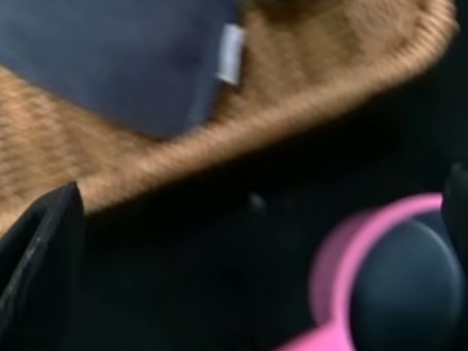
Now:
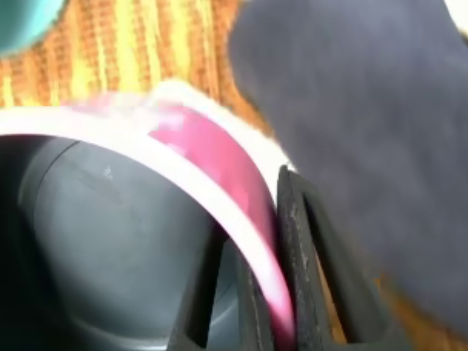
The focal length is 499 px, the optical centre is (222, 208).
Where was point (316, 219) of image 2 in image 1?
on the gripper
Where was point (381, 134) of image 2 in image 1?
out of view
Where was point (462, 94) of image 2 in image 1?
out of view
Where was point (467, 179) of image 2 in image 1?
out of view
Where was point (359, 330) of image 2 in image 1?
on the gripper
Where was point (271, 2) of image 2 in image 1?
out of view
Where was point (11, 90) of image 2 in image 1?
out of view
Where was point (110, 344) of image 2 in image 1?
out of view
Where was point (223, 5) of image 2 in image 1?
out of view
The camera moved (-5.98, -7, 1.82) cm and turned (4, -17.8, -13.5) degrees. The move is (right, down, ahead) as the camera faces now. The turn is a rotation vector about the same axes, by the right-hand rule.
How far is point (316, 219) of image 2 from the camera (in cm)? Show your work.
Match in image 1: it moves with the camera, so can't triangulate
Depth ≈ 8.6 cm
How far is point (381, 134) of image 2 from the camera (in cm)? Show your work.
Match in image 1: out of view, so can't triangulate
Depth ≈ 17.4 cm
